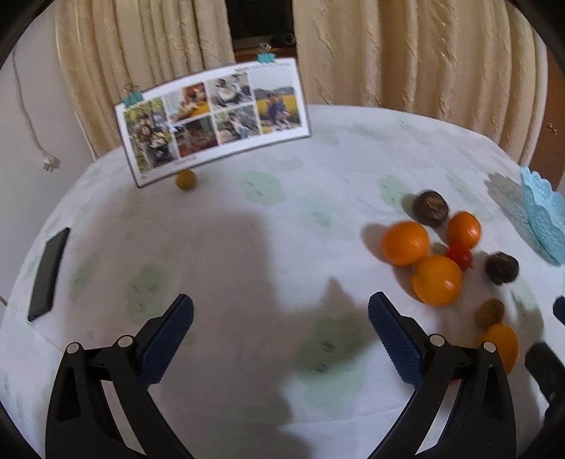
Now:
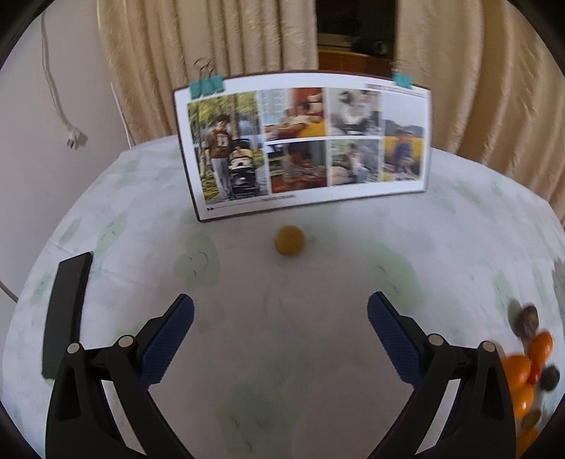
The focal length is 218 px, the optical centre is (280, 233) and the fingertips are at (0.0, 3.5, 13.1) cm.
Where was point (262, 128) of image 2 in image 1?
[168, 117]
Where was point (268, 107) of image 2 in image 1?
[169, 103]
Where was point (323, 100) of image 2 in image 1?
[204, 89]
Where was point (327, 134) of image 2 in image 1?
[211, 110]
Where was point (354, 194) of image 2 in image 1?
[240, 147]
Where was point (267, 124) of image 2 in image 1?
[170, 114]
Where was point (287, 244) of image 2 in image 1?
[183, 182]
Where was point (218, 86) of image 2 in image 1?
[139, 97]
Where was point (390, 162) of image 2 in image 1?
[267, 118]
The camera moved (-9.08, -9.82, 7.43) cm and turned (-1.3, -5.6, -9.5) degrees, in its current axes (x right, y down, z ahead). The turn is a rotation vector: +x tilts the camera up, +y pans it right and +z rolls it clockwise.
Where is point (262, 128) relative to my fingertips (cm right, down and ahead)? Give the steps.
In image 1: (168, 117)
Lens distortion: too large to triangulate
Estimated depth ~ 18.8 cm
Right of the camera ~ -1.7 cm
Down from the camera ~ -9.9 cm
From the fingertips = (right, down, depth) - fingertips = (-1.7, -9.9, 18.8) - (0.0, 3.5, 13.1) = (-1.7, -13.4, 5.7) cm
If I closed now, would that point be between the fingertips? no
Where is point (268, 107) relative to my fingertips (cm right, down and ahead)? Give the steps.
In image 1: (169, 103)
Lens distortion: too large to triangulate
Estimated depth ~ 17.8 cm
Right of the camera ~ -1.1 cm
Down from the camera ~ -11.7 cm
From the fingertips = (right, down, depth) - fingertips = (-1.1, -11.7, 17.8) - (0.0, 3.5, 13.1) = (-1.1, -15.2, 4.7) cm
If I closed now, would that point be between the fingertips? no
